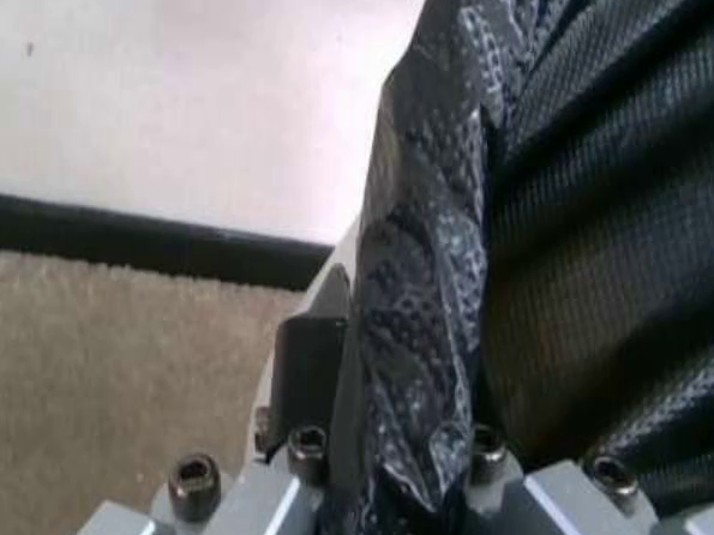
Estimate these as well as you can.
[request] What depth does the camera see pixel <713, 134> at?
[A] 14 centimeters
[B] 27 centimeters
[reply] A
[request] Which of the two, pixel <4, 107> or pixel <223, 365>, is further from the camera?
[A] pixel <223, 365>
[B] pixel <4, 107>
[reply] A
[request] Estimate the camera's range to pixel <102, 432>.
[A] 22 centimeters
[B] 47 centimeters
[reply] B
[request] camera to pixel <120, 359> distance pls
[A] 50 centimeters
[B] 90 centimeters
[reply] A
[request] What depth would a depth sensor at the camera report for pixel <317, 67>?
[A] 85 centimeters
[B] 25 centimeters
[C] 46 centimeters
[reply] C
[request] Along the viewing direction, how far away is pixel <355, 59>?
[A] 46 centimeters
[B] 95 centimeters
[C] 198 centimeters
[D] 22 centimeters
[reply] A
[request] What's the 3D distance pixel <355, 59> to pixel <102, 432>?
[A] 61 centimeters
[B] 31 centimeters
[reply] B
